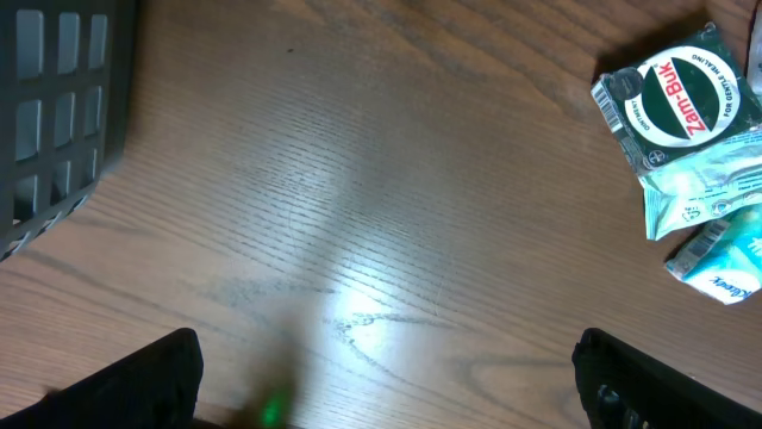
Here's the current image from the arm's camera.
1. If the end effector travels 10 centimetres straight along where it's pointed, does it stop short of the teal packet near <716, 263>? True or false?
True
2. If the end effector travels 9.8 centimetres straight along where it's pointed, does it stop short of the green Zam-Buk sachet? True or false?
True
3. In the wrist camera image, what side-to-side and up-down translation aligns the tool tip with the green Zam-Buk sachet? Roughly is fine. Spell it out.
Seventeen centimetres to the right, then three centimetres up
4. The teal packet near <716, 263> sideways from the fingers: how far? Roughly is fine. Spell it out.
Twenty-two centimetres to the right
